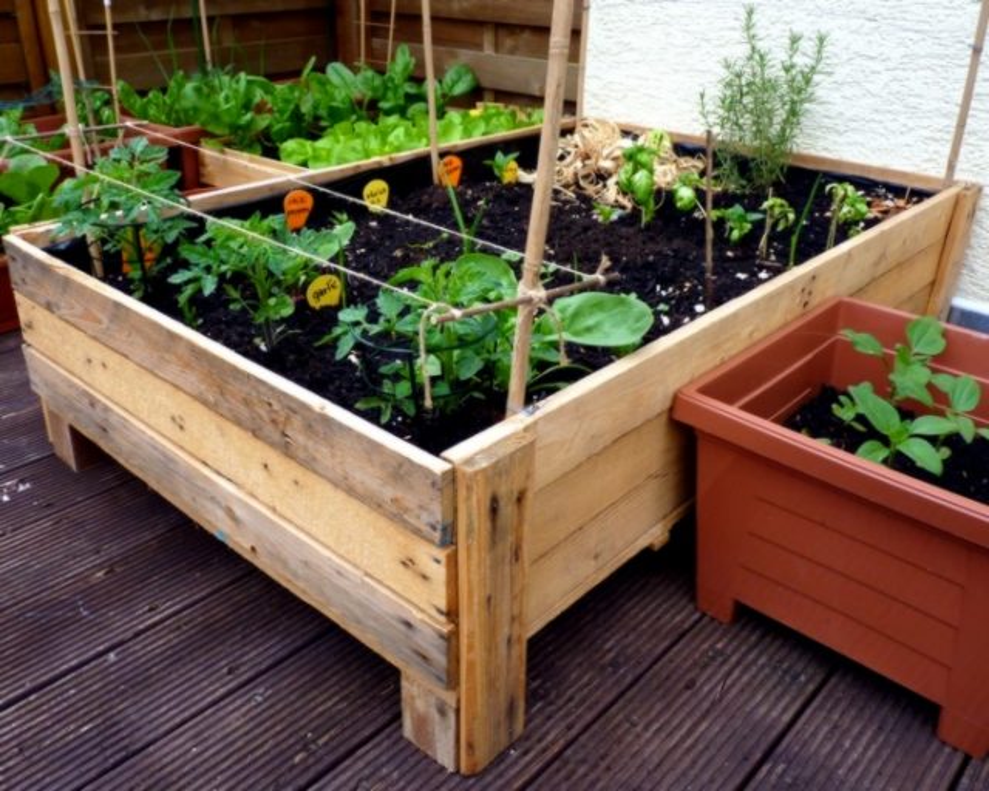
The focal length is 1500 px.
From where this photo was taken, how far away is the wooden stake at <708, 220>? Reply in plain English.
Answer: Roughly 2.46 m from the viewpoint.
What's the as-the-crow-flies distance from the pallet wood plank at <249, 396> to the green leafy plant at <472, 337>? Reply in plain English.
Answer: I'd say 0.33 m.
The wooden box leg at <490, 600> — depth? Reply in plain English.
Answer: Roughly 2.01 m.
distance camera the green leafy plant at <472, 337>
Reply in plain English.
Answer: Its depth is about 2.12 m.
